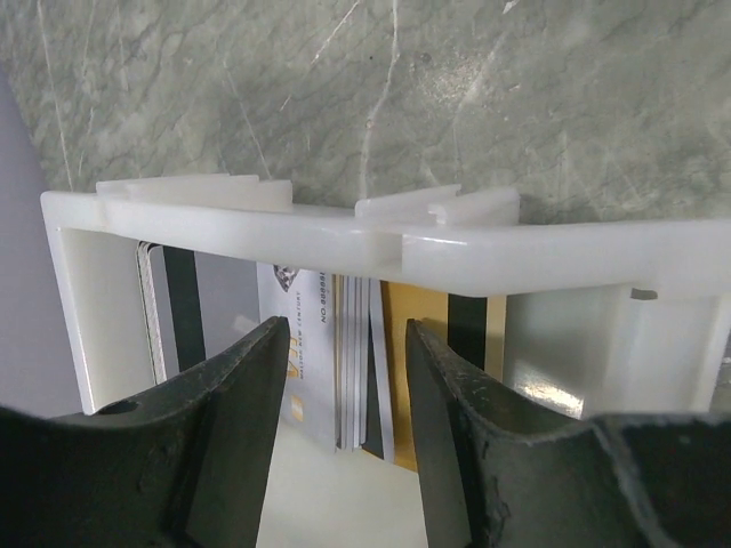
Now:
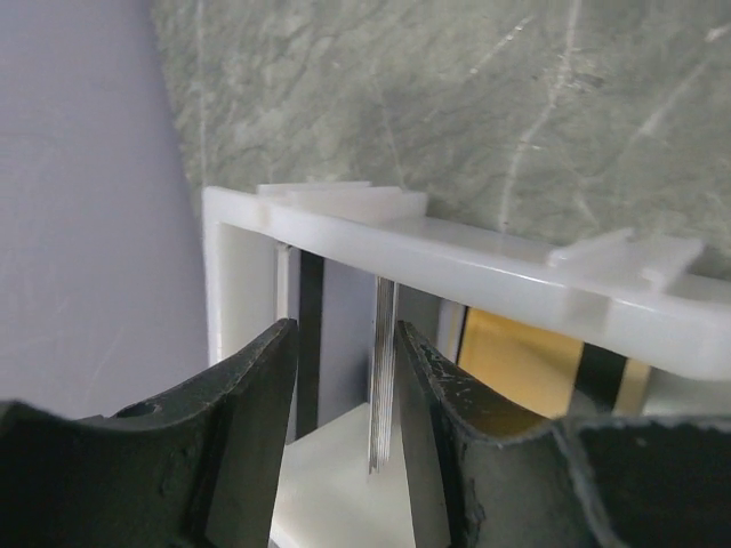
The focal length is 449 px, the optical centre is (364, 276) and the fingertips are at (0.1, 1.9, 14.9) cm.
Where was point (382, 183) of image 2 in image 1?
[242, 173]
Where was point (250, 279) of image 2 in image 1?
[109, 283]
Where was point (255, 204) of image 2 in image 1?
[93, 203]
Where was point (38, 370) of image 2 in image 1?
out of view
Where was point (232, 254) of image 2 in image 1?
[81, 258]
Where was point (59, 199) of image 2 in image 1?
out of view
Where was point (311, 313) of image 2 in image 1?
[186, 311]
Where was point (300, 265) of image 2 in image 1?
[165, 262]
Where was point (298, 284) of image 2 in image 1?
[166, 281]
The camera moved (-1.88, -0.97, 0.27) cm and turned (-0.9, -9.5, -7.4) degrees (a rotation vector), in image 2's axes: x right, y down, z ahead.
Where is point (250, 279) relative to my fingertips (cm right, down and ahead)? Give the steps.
In image 1: (109, 283)
Lens distortion: small
Without the rotation = (109, 283) rotated by (0.9, 9.5, 7.4) degrees = (201, 250)
Parallax in x = 201 - 250 = -49 px
Pixels from centre = 201 - 364 = -163 px
Depth = (focal length * move right - pixels from centre * move ahead) / parallax = (449 * (-1.88) - (-163) * 0.27) / (-49) = (-844.12 - (-44.01)) / (-49) = -800.11 / (-49) = 16.3 cm
Right of the camera = (x - centre x) * depth / focal length = (250 - 364) * 16.3 / 449 = -4.1 cm
Down from the camera = (y - centre y) * depth / focal length = (279 - 276) * 16.3 / 449 = 0.1 cm
Offset = (right, down, depth) - fingertips = (-4.1, 0.1, 16.3) - (0.1, 1.9, 14.9) = (-4.2, -1.8, 1.4) cm
Between the fingers? no
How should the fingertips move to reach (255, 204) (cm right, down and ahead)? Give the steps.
In image 1: (93, 203)
Lens distortion: small
Without the rotation = (93, 203) rotated by (0.9, 9.5, 7.4) degrees = (196, 174)
Parallax in x = 196 - 255 = -59 px
Pixels from centre = 196 - 364 = -168 px
Depth = (focal length * move right - pixels from centre * move ahead) / parallax = (449 * (-1.88) - (-168) * 0.27) / (-59) = (-844.12 - (-45.36)) / (-59) = -798.76 / (-59) = 13.5 cm
Right of the camera = (x - centre x) * depth / focal length = (255 - 364) * 13.5 / 449 = -3.3 cm
Down from the camera = (y - centre y) * depth / focal length = (204 - 276) * 13.5 / 449 = -2.2 cm
Offset = (right, down, depth) - fingertips = (-3.3, -2.2, 13.5) - (0.1, 1.9, 14.9) = (-3.4, -4.1, -1.4) cm
Between the fingers? no
